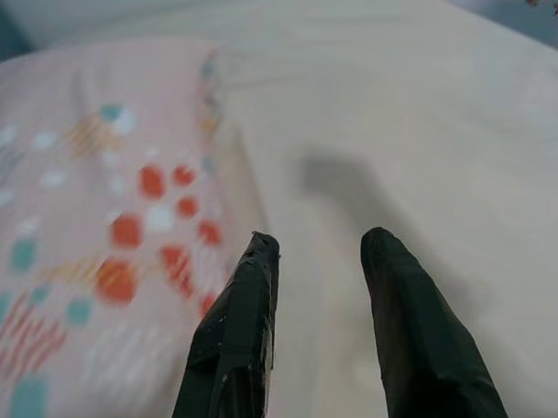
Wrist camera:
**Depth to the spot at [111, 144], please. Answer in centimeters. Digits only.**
35.1

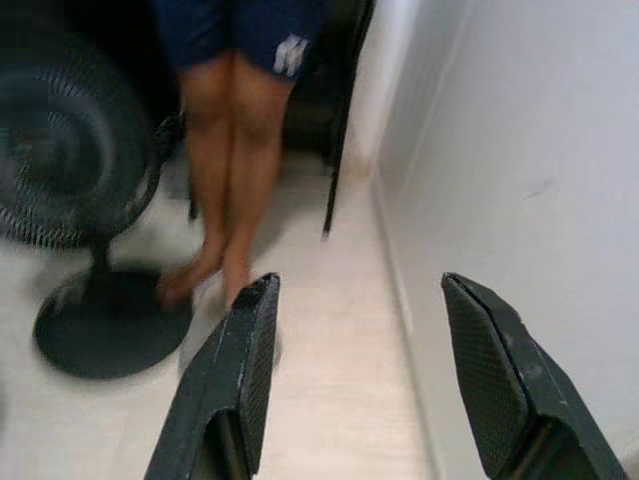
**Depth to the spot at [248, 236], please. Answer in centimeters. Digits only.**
98.3

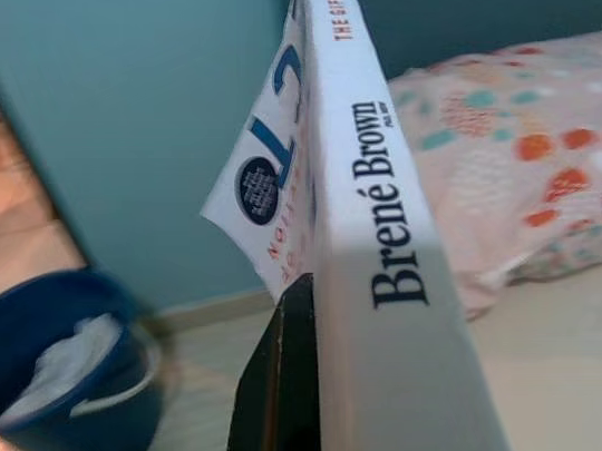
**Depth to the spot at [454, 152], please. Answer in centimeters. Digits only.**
46.4

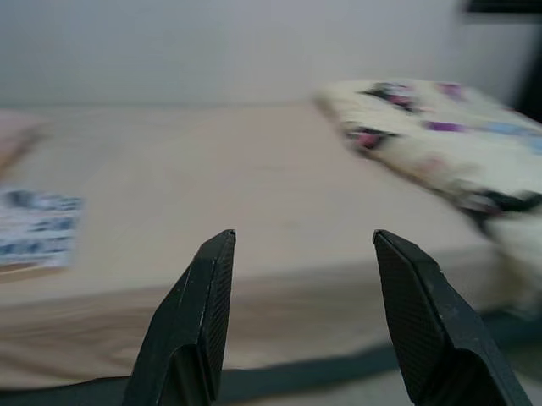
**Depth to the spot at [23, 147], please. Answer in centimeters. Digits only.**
87.4

